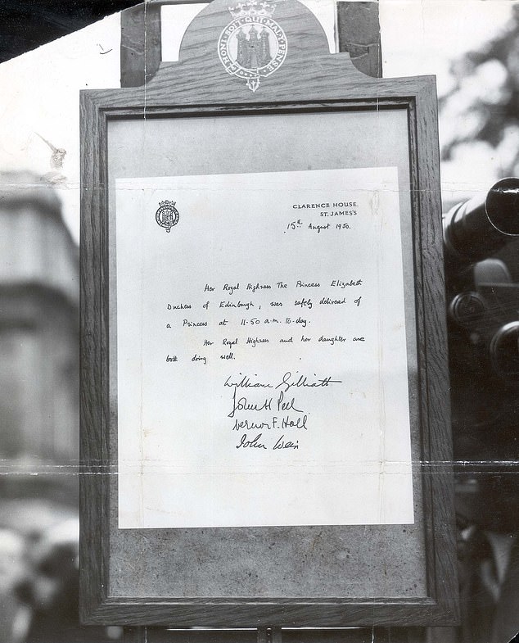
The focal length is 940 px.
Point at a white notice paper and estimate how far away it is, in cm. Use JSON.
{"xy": [262, 350], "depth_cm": 61.6}
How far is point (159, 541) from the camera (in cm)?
61.0
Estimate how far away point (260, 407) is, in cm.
61.3
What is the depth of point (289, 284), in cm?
61.6
